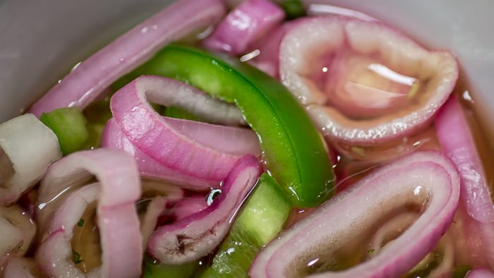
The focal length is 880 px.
Give me the range from the camera to the white onion piece at [363, 68]. I need it in m. Answer: 0.161
Where along the depth axis is the diced green pepper at [262, 116], counting from the camera? I need it in m. Answer: 0.145
So how far away from us is the surface at [175, 56] in this picture? I need it in m. Answer: 0.154
How far do you reckon the diced green pepper at [262, 116] is from the white onion piece at [363, 68]? I need it in m. Answer: 0.026
Guess how far the surface at [226, 189] is from the lens. I need it in m. Answer: 0.145
distance from camera to the surface at [91, 158]? I need it in m. Answer: 0.134
